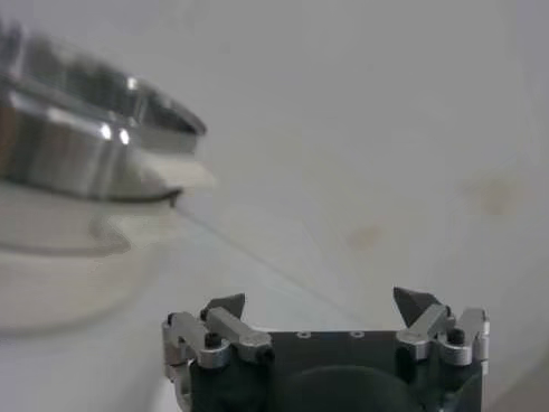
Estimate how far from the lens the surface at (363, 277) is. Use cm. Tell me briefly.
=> 63.1 cm.
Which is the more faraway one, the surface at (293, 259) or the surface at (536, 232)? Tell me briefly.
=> Farther: the surface at (293, 259)
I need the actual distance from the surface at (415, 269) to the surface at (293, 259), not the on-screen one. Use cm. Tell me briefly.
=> ~21.4 cm
